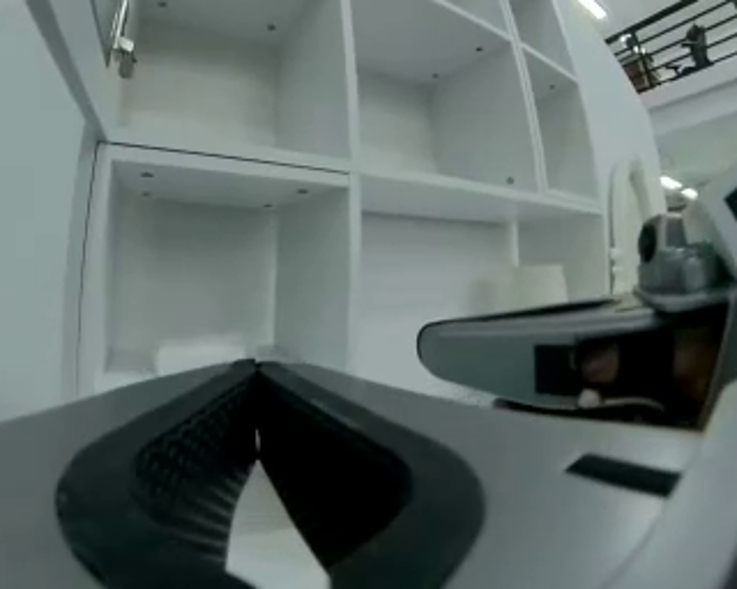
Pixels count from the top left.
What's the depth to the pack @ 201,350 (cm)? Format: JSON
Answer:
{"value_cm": 36.6}
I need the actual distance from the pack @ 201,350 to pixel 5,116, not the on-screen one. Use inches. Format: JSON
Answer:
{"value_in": 20.2}
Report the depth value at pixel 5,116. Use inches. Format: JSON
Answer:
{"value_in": 12.0}
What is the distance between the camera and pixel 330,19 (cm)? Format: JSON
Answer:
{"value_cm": 38.1}
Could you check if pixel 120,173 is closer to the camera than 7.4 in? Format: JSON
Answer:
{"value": false}
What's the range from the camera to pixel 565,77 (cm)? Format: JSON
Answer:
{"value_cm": 72.5}
